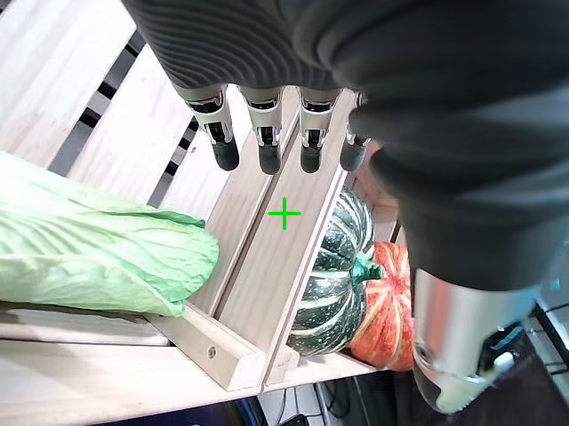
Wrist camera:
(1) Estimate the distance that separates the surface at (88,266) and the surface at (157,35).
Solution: 141mm
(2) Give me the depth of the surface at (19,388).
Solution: 110mm
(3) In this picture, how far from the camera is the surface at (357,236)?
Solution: 326mm
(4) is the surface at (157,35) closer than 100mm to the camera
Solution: yep
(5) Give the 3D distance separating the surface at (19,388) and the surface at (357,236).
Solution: 291mm
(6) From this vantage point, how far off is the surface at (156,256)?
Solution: 197mm
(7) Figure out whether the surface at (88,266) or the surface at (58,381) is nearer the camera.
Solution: the surface at (58,381)
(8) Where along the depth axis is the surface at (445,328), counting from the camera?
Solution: 62mm
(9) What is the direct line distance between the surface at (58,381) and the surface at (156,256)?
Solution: 88mm
